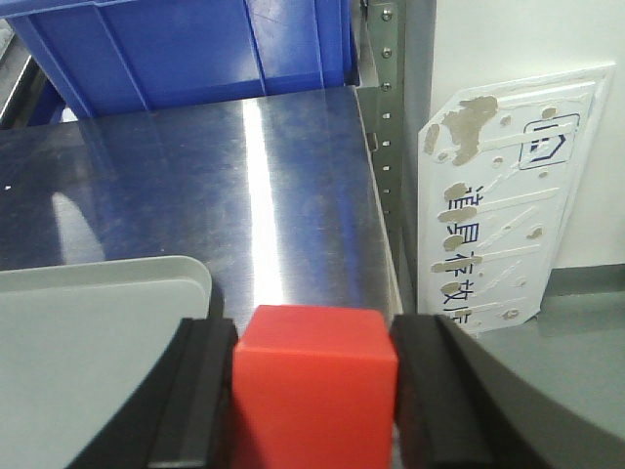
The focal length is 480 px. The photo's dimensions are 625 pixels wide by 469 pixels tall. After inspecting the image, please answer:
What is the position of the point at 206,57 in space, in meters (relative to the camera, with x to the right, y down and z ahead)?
(-0.111, -0.169, 0.511)

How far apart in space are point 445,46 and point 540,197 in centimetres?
37.6

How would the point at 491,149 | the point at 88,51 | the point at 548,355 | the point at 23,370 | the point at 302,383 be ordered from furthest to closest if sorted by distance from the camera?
the point at 548,355, the point at 491,149, the point at 88,51, the point at 23,370, the point at 302,383

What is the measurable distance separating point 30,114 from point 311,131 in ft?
1.289

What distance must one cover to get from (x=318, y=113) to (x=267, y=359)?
0.425 m

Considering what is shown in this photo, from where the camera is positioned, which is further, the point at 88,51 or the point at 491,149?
the point at 491,149

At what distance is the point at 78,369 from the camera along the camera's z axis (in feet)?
1.040

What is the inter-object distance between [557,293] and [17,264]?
1139 mm

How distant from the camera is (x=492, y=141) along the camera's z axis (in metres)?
0.819

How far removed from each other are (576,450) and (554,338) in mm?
1223

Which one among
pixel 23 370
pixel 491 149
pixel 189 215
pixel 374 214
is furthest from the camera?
pixel 491 149

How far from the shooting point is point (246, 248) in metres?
0.376

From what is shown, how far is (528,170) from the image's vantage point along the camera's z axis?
869 millimetres

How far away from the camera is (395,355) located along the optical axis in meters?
0.102

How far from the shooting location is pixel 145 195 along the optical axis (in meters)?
0.439

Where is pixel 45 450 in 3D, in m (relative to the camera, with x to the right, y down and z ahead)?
(-0.154, 0.135, 0.283)

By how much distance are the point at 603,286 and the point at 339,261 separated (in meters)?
1.056

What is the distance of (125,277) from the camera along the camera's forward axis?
365 millimetres

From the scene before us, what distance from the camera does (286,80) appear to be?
53.7 centimetres

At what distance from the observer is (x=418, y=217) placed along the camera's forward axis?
0.912m

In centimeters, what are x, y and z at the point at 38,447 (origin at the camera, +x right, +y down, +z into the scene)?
(-15.9, 13.3, 28.5)

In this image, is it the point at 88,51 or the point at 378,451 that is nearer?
the point at 378,451

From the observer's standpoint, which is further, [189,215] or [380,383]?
[189,215]
